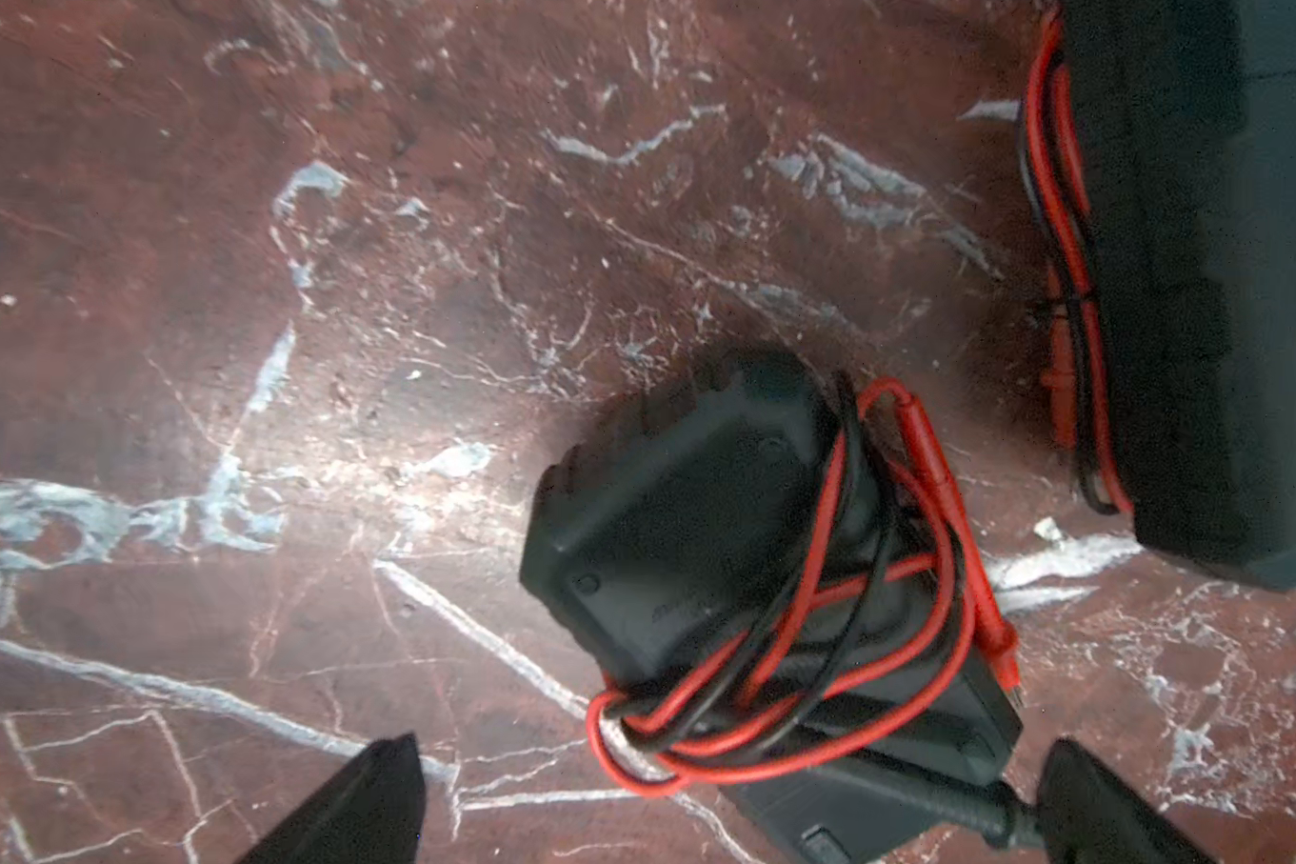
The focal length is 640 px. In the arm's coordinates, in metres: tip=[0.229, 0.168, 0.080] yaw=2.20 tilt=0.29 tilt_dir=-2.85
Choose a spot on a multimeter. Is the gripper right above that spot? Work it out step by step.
Multimeter: at (713, 555)
Where the gripper would land: (711, 676)
Error right in the image ~ 0.001 m
Error up in the image ~ 0.019 m
Image right, in the arm's axes = (cos(yaw), sin(yaw)) = (cos(2.20), sin(2.20)) = (-0.589, 0.808)
Image up, in the arm's axes = (-sin(yaw), cos(yaw)) = (-0.808, -0.589)
Move = error right * image right + error up * image up = 0.001 * (-0.589, 0.808) + 0.019 * (-0.808, -0.589) = (-0.016, -0.010) m
New position = tip + move = (0.229, 0.168) + (-0.016, -0.010) = (0.213, 0.158) m
Length of the move = sqrt((-0.016)**2 + (-0.010)**2) = 0.019 m
Lined up (within 0.02 m)? 0.019 < 0.02, so yes
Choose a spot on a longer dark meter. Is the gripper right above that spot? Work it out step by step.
Longer dark meter: at (1256, 239)
Where the gripper would land: (711, 676)
Error right in the image ~ 0.089 m
Error up in the image ~ 0.074 m
Image right, in the arm's axes = (cos(yaw), sin(yaw)) = (cos(2.20), sin(2.20)) = (-0.589, 0.808)
Image up, in the arm's axes = (-sin(yaw), cos(yaw)) = (-0.808, -0.589)
Move = error right * image right + error up * image up = 0.089 * (-0.589, 0.808) + 0.074 * (-0.808, -0.589) = (-0.112, 0.028) m
New position = tip + move = (0.229, 0.168) + (-0.112, 0.028) = (0.117, 0.196) m
Length of the move = sqrt((-0.112)**2 + 0.028**2) = 0.115 m
Lined up (within 0.02 m)? 0.115 >= 0.02, so no
